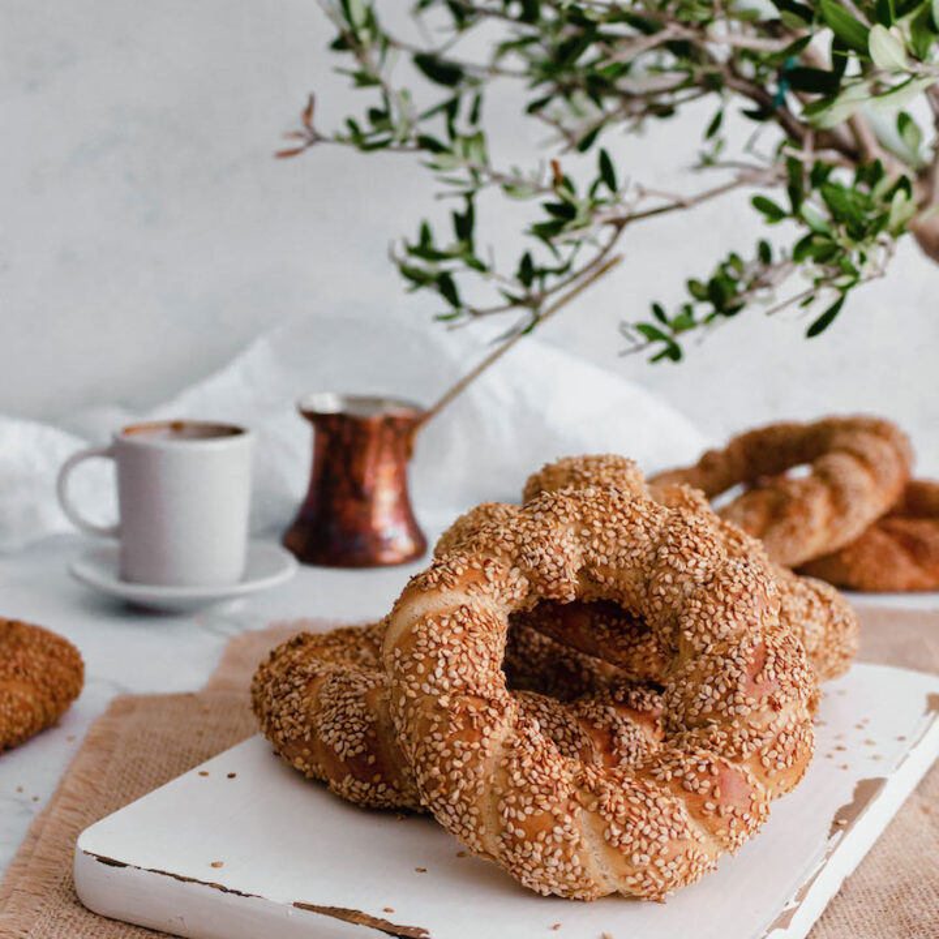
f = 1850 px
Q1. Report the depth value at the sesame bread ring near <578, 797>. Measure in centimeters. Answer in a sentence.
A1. From where the picture was taken, the sesame bread ring near <578, 797> is about 56.3 cm away.

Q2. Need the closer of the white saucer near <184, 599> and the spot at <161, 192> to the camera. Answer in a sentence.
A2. Between the white saucer near <184, 599> and the spot at <161, 192>, the one that comes first in depth is the white saucer near <184, 599>.

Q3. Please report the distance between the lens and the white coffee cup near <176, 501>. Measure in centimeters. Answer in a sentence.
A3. The range from the camera to the white coffee cup near <176, 501> is 79.5 cm.

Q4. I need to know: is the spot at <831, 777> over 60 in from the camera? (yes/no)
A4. no

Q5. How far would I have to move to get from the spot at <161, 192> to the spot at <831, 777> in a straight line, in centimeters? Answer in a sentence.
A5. The straight-line distance between the spot at <161, 192> and the spot at <831, 777> is 57.5 cm.

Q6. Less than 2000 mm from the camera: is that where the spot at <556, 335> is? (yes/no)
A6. yes

